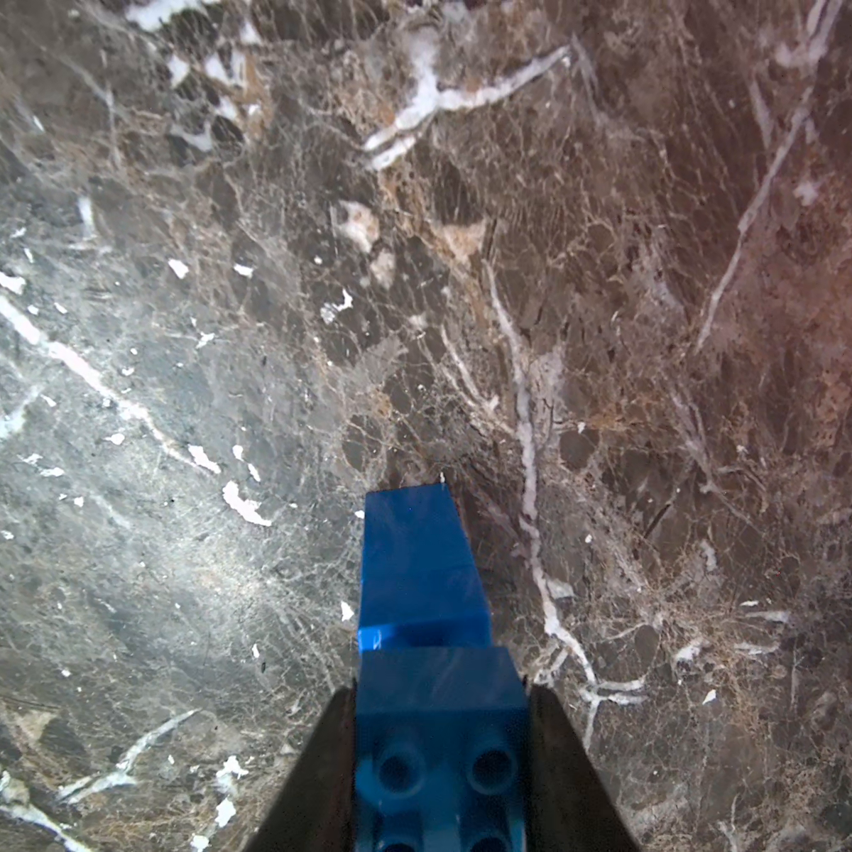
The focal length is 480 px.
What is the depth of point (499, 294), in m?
0.169
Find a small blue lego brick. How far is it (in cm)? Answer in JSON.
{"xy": [424, 608], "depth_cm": 12.1}
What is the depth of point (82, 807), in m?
0.207
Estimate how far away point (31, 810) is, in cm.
20.5
